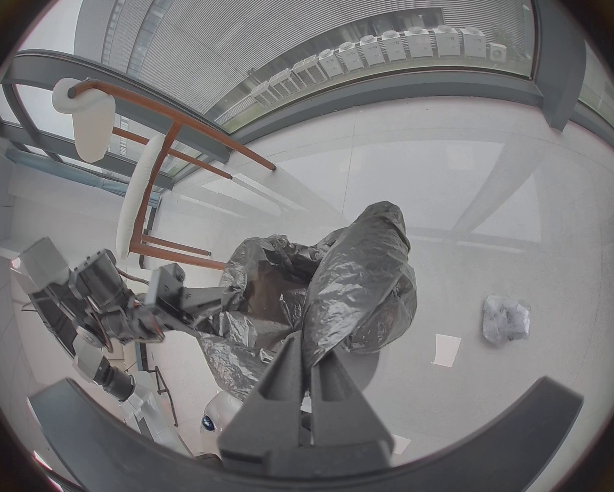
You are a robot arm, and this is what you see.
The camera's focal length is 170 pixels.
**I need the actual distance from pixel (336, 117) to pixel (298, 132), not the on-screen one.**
16.4 centimetres

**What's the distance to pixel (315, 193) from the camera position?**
51.0 centimetres

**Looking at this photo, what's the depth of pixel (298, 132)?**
59.6 centimetres

